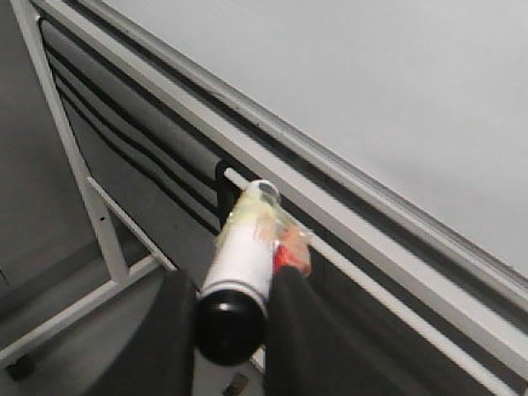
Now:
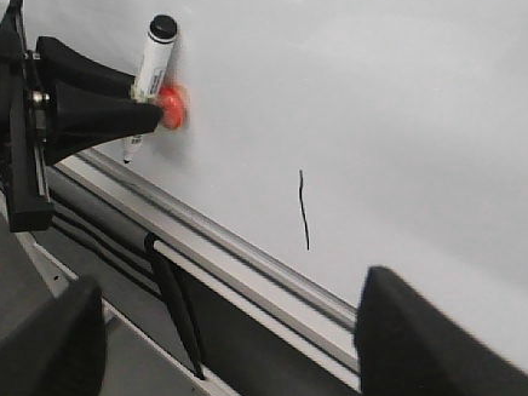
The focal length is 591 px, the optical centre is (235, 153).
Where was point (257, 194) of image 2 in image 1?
[376, 94]
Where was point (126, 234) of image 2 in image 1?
[195, 159]
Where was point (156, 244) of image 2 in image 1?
[228, 171]
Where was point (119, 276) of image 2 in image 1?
[176, 210]
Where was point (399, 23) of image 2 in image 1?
out of view
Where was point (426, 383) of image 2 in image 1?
on the gripper
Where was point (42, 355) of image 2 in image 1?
on the gripper
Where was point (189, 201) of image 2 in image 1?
[284, 111]
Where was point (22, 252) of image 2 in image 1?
[72, 188]
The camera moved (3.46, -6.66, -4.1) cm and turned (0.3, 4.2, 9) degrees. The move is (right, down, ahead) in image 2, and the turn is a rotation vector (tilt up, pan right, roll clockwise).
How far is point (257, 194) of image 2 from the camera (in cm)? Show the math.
Same point in image 1: (376, 94)
Lens distortion: small
With the camera's turn undone = (376, 94) rotated by (-0.3, -4.2, -9) degrees = (321, 80)
Parallax in y = 80 - 194 = -114 px
Pixels from centre = 80 - 153 = -73 px
Depth = (focal length * move down - pixels from centre * move ahead) / parallax = (591 * (-6.66) - (-73) * (-4.1)) / (-114) = (-3936.06 - 299.3) / (-114) = -4235.36 / (-114) = 37.2 cm
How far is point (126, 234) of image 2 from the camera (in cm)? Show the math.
Same point in image 1: (195, 159)
Lens distortion: small
With the camera's turn undone = (195, 159) rotated by (-0.3, -4.2, -9) degrees = (153, 172)
Parallax in y = 172 - 234 = -62 px
Pixels from centre = 172 - 153 = 19 px
Depth = (focal length * move down - pixels from centre * move ahead) / parallax = (591 * (-6.66) - 19 * (-4.1)) / (-62) = (-3936.06 - (-77.9)) / (-62) = -3858.16 / (-62) = 62.2 cm
